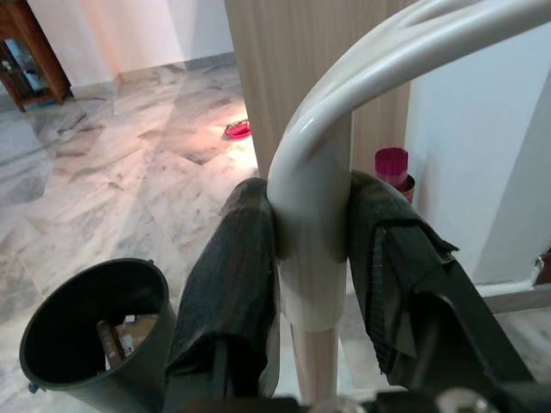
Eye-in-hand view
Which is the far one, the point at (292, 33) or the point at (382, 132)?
point at (382, 132)
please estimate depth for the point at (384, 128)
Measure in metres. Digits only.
0.973
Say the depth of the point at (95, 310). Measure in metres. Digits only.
0.811
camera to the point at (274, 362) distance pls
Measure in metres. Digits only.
0.068
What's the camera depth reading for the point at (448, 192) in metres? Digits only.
0.796
